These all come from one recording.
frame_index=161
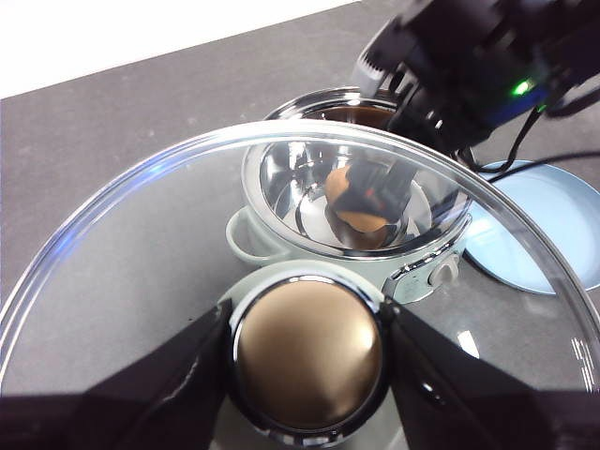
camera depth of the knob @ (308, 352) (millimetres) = 102
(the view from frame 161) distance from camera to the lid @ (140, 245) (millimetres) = 548
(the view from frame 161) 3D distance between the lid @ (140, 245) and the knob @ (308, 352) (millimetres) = 495
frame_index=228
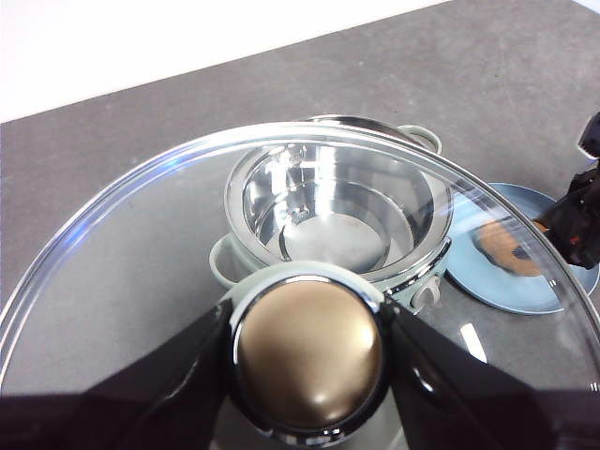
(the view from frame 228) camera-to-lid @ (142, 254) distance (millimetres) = 557
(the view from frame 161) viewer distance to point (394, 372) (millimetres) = 111
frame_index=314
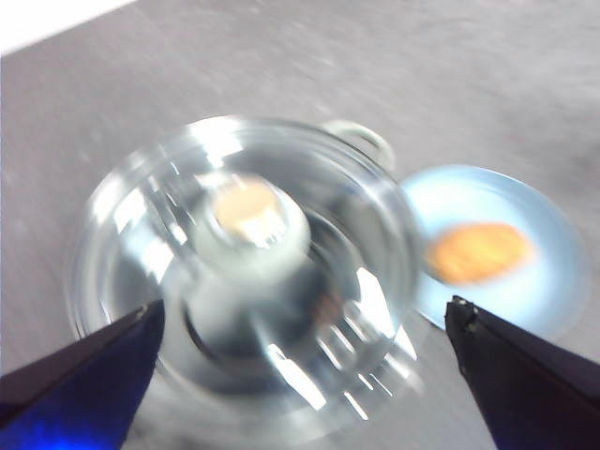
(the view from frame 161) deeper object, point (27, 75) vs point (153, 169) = point (27, 75)
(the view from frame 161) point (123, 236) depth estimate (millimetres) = 556
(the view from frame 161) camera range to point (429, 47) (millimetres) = 260
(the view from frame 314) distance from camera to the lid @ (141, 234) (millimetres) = 333
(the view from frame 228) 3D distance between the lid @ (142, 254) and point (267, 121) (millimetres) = 314
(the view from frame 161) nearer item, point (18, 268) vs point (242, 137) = point (242, 137)
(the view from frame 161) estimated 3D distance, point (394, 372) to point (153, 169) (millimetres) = 108
